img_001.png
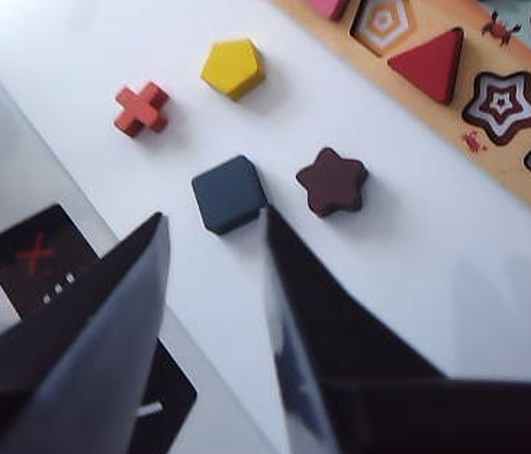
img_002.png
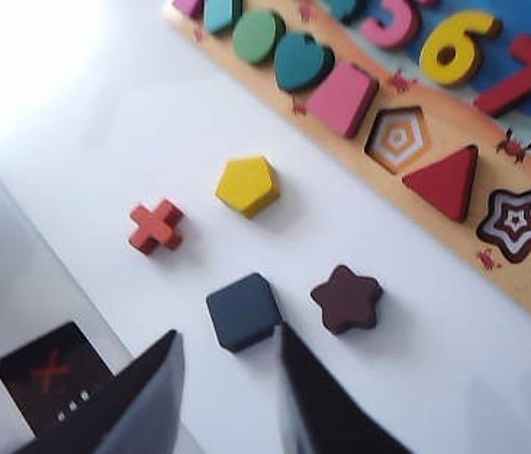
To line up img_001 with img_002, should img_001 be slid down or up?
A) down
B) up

A

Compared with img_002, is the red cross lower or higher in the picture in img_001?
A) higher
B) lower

A

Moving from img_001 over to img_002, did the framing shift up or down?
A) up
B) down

A

